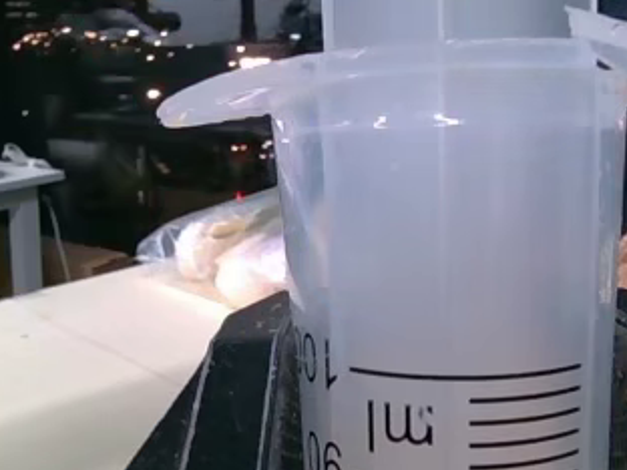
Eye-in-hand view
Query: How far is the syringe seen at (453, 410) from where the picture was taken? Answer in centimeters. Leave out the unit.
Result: 7
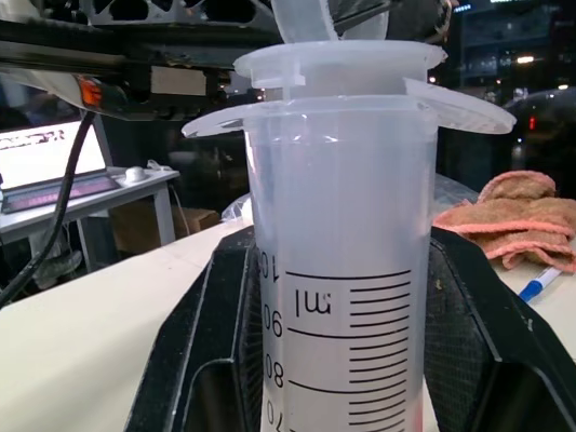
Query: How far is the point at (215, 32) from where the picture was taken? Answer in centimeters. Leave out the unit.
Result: 9
